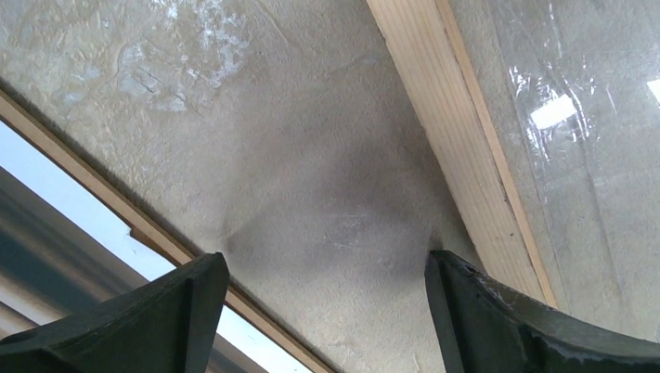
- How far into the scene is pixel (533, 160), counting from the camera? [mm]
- I'd estimate 128 millimeters.
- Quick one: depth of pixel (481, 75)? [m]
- 0.118 meters or so.
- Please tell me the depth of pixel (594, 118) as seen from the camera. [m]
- Maybe 0.120 meters.
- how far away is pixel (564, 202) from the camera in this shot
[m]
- That's 0.133 meters.
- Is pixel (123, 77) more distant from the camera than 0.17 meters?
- Nope
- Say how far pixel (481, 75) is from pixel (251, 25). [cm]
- That's roughly 7.0 centimeters.
